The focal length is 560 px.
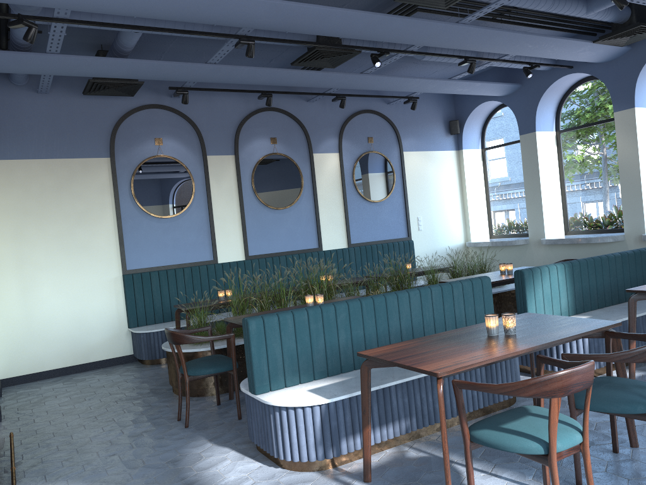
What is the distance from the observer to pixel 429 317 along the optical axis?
14.3 feet

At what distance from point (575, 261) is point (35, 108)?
20.9 ft

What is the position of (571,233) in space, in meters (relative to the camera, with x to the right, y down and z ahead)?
(3.98, -0.15, 8.97)

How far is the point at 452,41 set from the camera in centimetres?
611

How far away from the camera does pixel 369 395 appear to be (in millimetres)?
3198

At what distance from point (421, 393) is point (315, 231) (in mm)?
5168

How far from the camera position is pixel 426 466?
336cm

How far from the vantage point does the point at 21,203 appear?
6.75 meters

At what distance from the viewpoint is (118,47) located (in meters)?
5.94

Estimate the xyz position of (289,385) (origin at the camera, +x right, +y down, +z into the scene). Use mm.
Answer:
(-221, 955, 3739)

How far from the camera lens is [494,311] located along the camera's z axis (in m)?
7.18

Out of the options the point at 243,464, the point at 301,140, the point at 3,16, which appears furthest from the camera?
the point at 301,140

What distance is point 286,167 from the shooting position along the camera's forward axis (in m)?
8.52

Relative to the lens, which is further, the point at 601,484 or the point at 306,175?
the point at 306,175

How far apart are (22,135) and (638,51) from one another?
7872 millimetres

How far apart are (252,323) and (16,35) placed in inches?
153

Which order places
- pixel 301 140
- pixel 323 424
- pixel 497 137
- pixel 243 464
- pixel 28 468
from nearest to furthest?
pixel 323 424 < pixel 243 464 < pixel 28 468 < pixel 301 140 < pixel 497 137

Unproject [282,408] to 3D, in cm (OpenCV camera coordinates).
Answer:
(-25, 102, 343)

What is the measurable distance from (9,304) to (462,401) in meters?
5.96

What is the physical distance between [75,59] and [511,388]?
528 centimetres

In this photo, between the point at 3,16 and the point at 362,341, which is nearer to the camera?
the point at 362,341

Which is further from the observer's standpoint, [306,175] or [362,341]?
[306,175]

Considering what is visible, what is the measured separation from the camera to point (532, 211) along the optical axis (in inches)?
355
